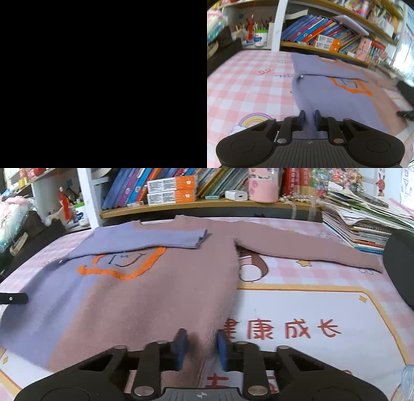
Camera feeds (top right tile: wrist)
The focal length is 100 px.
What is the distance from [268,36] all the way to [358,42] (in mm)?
587

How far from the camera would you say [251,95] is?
176 mm

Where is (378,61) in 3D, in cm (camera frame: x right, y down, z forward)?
(55.6, -23.0, 62.2)

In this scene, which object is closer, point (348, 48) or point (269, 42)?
point (269, 42)

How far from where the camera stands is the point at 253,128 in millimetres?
70

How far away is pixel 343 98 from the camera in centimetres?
21.5

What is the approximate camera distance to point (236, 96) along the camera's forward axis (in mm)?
160

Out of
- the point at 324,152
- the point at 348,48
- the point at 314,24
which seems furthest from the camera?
the point at 348,48

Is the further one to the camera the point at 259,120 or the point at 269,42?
the point at 269,42

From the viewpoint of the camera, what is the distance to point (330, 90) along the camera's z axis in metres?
0.234

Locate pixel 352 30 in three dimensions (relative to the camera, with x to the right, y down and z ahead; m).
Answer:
(0.275, -0.389, 0.506)

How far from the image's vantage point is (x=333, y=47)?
0.515m

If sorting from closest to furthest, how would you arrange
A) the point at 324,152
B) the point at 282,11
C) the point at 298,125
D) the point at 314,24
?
1. the point at 324,152
2. the point at 298,125
3. the point at 282,11
4. the point at 314,24

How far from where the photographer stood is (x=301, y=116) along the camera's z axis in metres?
0.109

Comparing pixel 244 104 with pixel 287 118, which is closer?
pixel 287 118

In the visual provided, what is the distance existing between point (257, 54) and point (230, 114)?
319mm

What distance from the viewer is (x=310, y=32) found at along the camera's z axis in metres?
0.491

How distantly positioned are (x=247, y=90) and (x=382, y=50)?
36.87 inches

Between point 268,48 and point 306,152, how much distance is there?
0.555 metres

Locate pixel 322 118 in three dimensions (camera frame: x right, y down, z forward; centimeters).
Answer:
(1.3, 3.2, 10.1)

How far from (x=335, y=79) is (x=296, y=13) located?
395 mm

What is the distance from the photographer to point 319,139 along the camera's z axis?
61 millimetres

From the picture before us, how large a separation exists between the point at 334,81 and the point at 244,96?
24.4cm
